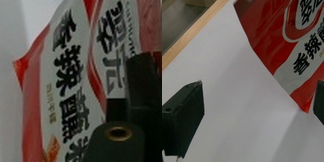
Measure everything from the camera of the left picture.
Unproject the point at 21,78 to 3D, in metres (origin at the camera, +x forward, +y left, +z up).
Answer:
(0.292, 0.049, 0.003)

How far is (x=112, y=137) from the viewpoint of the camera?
0.072 meters

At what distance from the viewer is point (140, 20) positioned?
10.6 cm

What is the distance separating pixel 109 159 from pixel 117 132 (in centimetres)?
1.1

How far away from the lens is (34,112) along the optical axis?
23.0cm

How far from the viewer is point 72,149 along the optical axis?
18.4cm

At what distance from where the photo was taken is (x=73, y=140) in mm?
183

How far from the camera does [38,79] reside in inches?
9.01

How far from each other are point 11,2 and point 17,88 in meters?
0.086

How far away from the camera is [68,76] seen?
0.630ft

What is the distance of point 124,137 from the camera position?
0.236ft

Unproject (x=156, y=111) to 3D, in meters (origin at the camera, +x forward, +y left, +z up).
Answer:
(0.078, -0.018, -0.007)

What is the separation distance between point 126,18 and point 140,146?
6.7cm

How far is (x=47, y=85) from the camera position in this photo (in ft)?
0.712

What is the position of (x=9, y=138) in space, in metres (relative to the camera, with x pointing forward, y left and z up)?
(0.280, 0.056, -0.046)
